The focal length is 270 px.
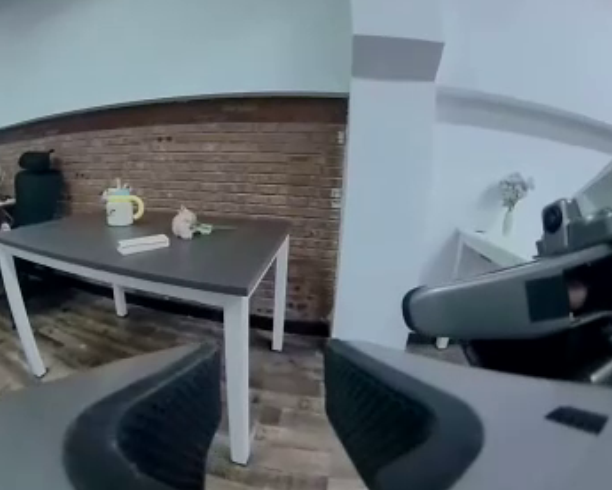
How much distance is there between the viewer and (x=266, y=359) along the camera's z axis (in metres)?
1.417

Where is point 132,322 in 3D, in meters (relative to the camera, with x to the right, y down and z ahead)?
(-1.136, 0.543, 1.549)

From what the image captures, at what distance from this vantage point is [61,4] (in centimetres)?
103.2

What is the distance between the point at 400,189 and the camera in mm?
1227

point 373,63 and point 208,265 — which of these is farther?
point 373,63

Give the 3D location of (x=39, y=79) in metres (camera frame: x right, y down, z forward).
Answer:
(-1.995, -1.220, 1.205)

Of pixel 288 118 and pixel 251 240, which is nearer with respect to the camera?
pixel 251 240

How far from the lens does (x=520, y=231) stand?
1.300m

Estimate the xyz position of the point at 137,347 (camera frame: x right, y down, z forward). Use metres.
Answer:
(-0.957, 0.620, 1.346)

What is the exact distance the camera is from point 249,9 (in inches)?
42.86

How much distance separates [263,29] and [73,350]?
2078mm

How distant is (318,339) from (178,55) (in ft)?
6.149

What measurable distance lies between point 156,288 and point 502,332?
71.8 centimetres

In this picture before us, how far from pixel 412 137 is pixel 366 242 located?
1.781ft

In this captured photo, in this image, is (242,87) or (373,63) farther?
(242,87)

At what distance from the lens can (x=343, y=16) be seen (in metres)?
1.086

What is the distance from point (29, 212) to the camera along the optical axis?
136.9cm

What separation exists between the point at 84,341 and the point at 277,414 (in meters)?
1.208

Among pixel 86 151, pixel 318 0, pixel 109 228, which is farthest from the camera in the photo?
pixel 86 151

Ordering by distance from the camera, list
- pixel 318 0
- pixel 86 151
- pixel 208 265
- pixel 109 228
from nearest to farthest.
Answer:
1. pixel 208 265
2. pixel 109 228
3. pixel 318 0
4. pixel 86 151

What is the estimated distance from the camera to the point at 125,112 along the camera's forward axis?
138.7cm

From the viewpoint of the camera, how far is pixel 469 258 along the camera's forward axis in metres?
1.397

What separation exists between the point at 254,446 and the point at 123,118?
1.968 metres
